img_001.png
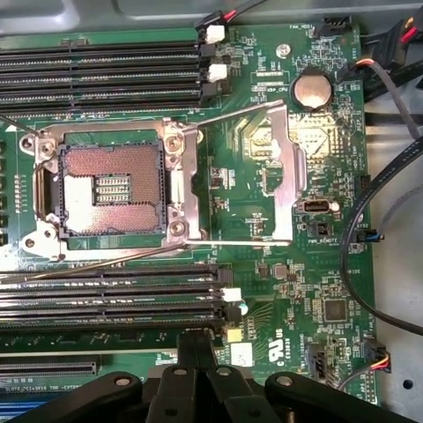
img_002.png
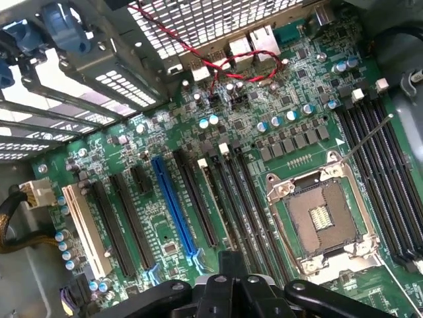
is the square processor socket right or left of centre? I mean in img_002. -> right
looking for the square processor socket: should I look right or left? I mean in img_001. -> left
